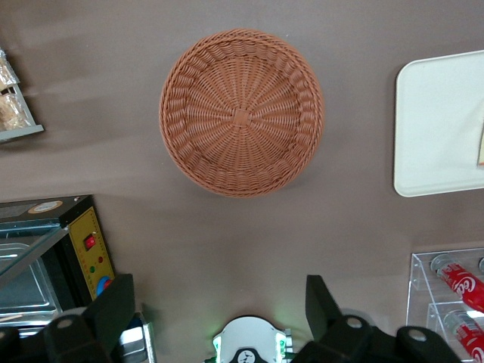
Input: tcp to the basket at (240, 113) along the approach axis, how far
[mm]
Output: Projected onto the approach axis, the distance from the fingertips to the basket at (240, 113) comes to 423 mm.
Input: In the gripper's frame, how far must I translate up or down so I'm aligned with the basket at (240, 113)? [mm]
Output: The gripper's vertical error to the basket at (240, 113), expressed in its own frame, is 121 mm up.
